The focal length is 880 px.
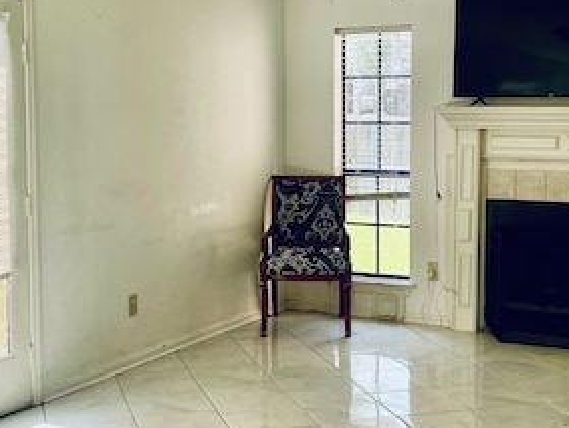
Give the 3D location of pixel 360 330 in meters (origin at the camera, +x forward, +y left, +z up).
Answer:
(6.06, -0.52, -0.79)

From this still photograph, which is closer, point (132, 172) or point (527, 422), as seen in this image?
point (527, 422)

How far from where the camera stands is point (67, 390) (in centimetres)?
477

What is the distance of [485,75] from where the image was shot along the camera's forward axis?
5.76 m

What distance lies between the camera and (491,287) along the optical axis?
5931 mm

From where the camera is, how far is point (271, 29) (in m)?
6.36

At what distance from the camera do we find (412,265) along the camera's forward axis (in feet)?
20.5

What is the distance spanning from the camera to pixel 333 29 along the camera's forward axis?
20.8ft

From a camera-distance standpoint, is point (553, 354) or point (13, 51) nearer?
point (13, 51)

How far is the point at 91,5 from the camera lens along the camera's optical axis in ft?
15.7

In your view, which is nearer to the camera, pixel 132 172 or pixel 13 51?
pixel 13 51

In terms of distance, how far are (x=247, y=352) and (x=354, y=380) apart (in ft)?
2.78

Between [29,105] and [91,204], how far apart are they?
702 mm

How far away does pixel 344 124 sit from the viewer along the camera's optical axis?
6460mm

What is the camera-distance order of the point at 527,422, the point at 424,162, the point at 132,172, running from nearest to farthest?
the point at 527,422 < the point at 132,172 < the point at 424,162

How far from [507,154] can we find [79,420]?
319 centimetres

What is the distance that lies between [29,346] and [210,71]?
2161 millimetres

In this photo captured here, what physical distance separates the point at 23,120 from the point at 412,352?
270 cm

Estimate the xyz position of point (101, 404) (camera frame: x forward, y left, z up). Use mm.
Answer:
(4580, 924, -966)

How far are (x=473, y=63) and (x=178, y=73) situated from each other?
76.1 inches

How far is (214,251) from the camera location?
19.4 feet

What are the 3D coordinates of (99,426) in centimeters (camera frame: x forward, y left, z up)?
(426, 87, -100)

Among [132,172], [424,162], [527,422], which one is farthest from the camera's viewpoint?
[424,162]
